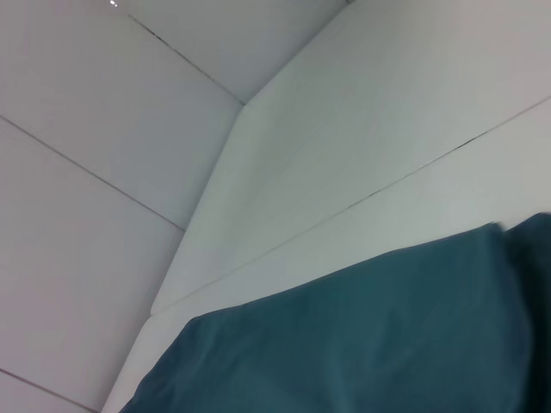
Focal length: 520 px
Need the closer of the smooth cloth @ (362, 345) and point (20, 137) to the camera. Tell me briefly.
The smooth cloth @ (362, 345).
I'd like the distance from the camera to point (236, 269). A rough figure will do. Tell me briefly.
725mm from the camera.
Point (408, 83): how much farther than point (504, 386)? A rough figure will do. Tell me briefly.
320mm farther.
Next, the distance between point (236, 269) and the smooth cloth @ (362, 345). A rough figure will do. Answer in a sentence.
I get 349mm.
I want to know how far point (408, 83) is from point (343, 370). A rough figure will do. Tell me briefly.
Roughly 349mm in a straight line.
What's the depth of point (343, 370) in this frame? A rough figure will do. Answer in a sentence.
I'd estimate 398mm.
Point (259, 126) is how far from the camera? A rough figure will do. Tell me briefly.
About 1068mm from the camera.
